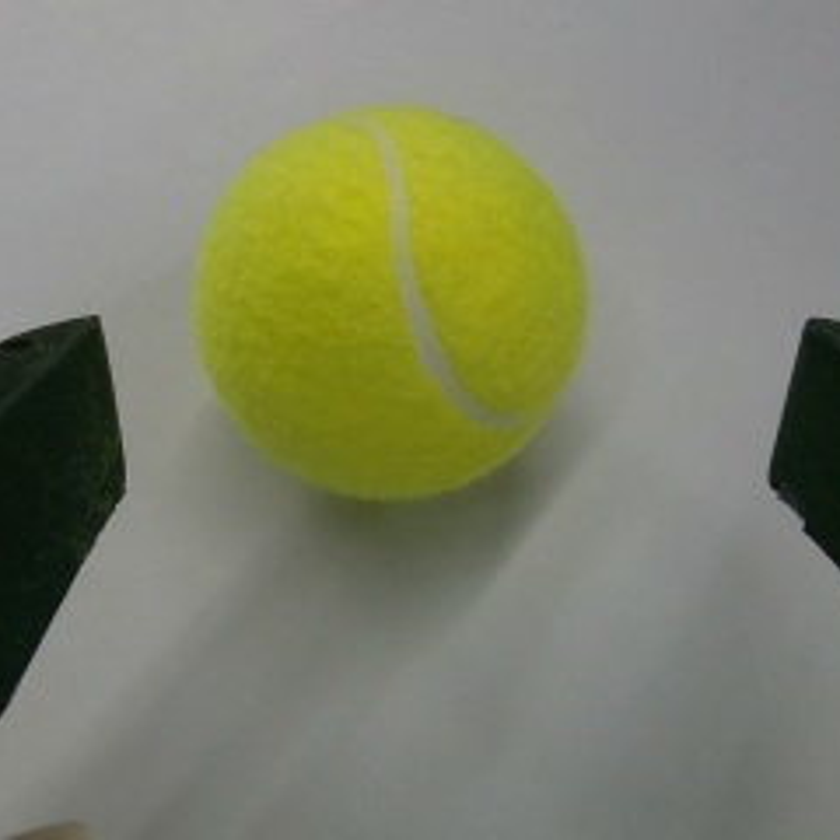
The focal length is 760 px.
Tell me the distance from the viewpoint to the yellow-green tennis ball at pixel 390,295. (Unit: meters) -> About 0.101 meters from the camera.
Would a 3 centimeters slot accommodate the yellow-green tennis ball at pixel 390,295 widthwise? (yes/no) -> no
